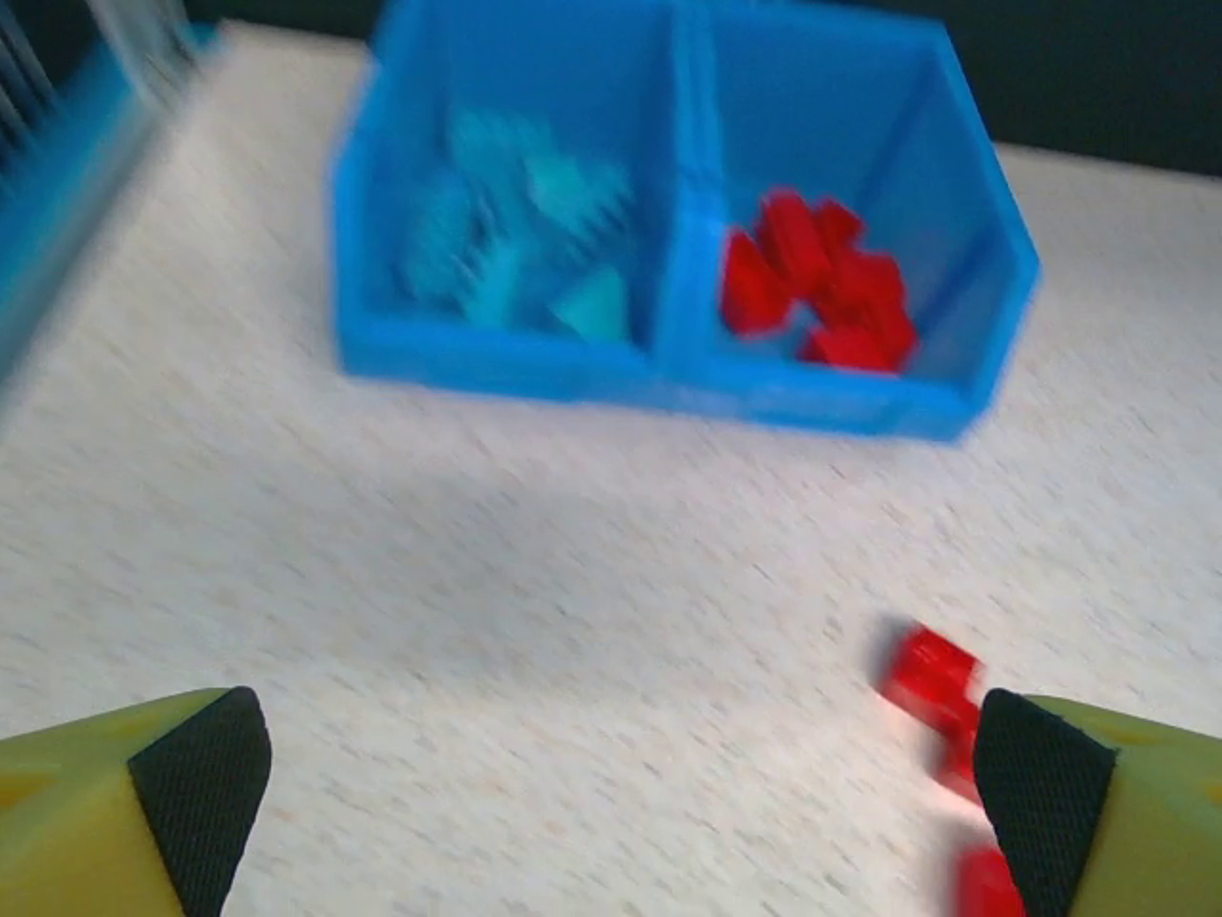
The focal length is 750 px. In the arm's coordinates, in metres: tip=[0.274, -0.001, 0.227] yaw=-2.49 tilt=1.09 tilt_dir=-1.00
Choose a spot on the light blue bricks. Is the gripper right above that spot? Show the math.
Light blue bricks: at (516, 237)
Where the gripper would land: (534, 890)
Offset right in the picture ≈ -0.034 m
Offset up in the picture ≈ 0.314 m
Picture right, in the arm's axes = (cos(yaw), sin(yaw)) = (cos(-2.49), sin(-2.49)) = (-0.795, -0.606)
Picture up, in the arm's axes = (-sin(yaw), cos(yaw)) = (0.606, -0.795)
Move = offset right · picture right + offset up · picture up = -0.034 · (-0.795, -0.606) + 0.314 · (0.606, -0.795) = (0.217, -0.229) m
Target = tip + move = (0.274, -0.001) + (0.217, -0.229) = (0.491, -0.230) m
Length of the move = √(0.217² + (-0.229)²) = 0.315 m
Lined up (within 0.02 m)? 0.315 ≥ 0.02, so no
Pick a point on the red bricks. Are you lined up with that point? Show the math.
Red bricks: at (821, 287)
Where the gripper would land: (534, 890)
Offset right in the picture ≈ 0.143 m
Offset up in the picture ≈ 0.305 m
Picture right, in the arm's axes = (cos(yaw), sin(yaw)) = (cos(-2.49), sin(-2.49)) = (-0.795, -0.606)
Picture up, in the arm's axes = (-sin(yaw), cos(yaw)) = (0.606, -0.795)
Move = offset right · picture right + offset up · picture up = 0.143 · (-0.795, -0.606) + 0.305 · (0.606, -0.795) = (0.071, -0.329) m
Target = tip + move = (0.274, -0.001) + (0.071, -0.329) = (0.345, -0.330) m
Length of the move = √(0.071² + (-0.329)²) = 0.337 m
Lined up (within 0.02 m)? 0.337 ≥ 0.02, so no
